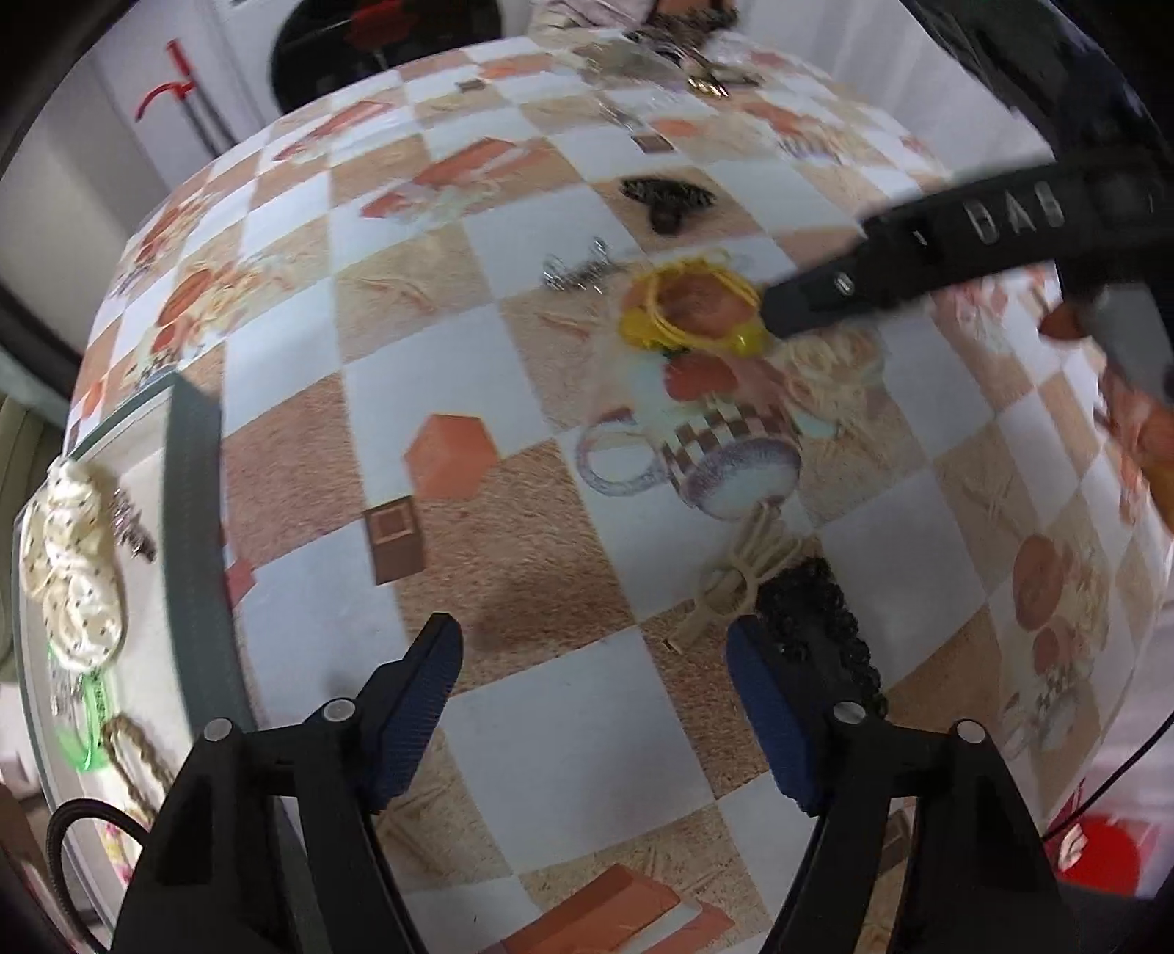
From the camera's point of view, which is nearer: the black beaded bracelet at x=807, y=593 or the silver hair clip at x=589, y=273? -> The black beaded bracelet
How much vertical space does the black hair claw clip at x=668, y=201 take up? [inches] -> Approximately 0.6 inches
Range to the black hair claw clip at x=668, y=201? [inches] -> Approximately 6.7 inches
